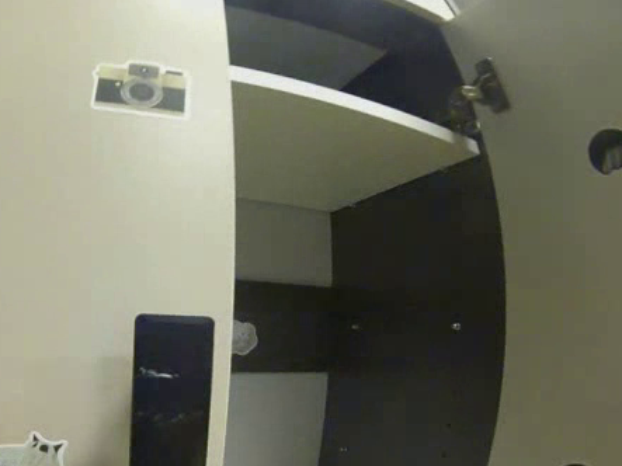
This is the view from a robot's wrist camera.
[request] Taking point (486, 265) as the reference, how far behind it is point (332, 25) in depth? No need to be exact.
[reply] 6 centimetres
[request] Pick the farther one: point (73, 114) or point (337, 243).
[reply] point (337, 243)
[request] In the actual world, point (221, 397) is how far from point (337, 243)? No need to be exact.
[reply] 41 centimetres
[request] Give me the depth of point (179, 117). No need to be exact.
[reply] 21 centimetres
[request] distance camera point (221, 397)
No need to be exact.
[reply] 18 centimetres
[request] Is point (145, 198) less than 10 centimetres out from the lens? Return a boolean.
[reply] false
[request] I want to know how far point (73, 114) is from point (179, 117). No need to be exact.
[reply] 5 centimetres
